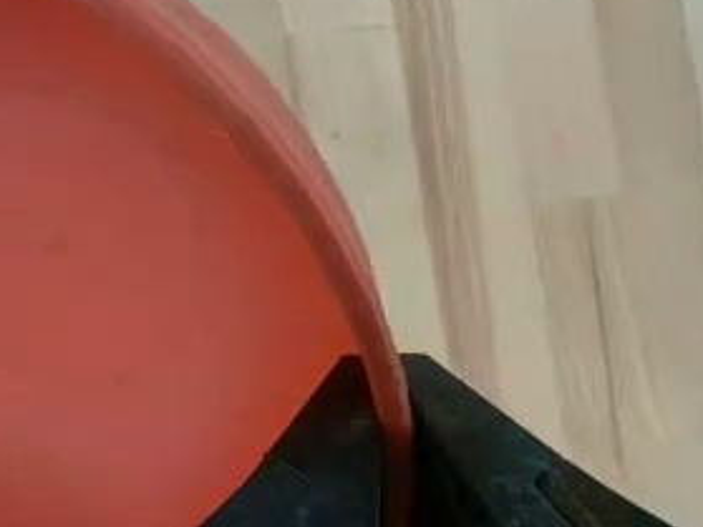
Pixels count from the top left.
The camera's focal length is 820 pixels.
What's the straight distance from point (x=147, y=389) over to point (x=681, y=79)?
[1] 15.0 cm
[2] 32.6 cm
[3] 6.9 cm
2
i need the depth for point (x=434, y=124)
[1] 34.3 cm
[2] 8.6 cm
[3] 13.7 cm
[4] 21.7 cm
1
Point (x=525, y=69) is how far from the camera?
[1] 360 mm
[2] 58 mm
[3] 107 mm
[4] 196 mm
1
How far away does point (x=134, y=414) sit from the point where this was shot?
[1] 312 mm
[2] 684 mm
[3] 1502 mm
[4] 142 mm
4
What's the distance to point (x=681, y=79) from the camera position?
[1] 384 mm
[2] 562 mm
1
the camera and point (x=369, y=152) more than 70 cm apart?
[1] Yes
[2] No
2
